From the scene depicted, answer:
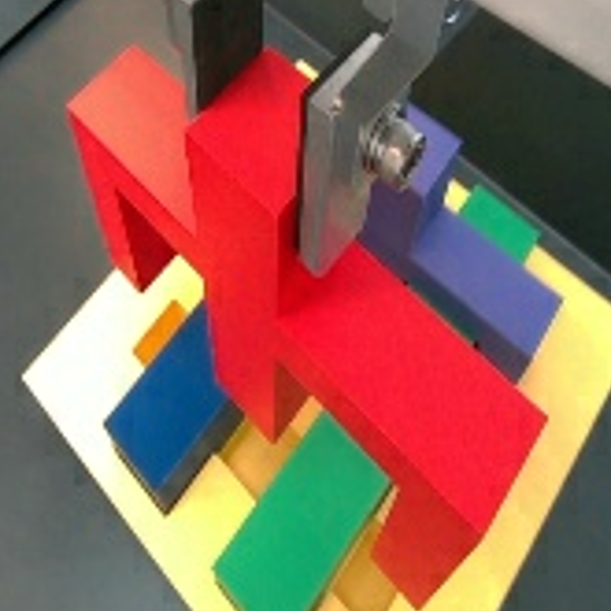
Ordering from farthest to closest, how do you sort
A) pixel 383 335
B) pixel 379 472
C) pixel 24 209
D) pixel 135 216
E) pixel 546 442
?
pixel 24 209 → pixel 546 442 → pixel 379 472 → pixel 135 216 → pixel 383 335

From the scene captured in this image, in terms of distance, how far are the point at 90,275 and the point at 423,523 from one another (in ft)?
0.928

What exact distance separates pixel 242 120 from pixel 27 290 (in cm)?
28.1

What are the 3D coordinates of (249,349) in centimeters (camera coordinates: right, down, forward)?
(-1.8, 1.1, 18.6)

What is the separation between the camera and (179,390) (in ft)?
0.861

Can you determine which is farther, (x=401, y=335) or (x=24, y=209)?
(x=24, y=209)

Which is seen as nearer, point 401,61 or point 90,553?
point 401,61

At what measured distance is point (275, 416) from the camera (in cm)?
20.5

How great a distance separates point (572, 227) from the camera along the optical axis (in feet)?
1.289

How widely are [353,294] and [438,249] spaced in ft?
0.403

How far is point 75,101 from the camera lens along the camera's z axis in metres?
0.193

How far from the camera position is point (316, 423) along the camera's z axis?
0.853 feet

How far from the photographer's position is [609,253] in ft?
1.258

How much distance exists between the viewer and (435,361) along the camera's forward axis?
16.0cm

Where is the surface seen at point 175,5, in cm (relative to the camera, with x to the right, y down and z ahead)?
(-3.1, -5.3, 13.4)

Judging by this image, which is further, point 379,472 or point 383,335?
point 379,472

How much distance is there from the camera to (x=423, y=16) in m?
0.107

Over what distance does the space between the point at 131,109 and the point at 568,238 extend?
1.019 feet

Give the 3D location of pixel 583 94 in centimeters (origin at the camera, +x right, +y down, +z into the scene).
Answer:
(15.5, -8.9, 34.2)

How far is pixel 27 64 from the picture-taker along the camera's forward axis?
44.4 cm

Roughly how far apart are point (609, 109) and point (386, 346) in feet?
0.799

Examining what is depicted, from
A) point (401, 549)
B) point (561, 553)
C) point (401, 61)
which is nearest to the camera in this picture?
point (401, 61)
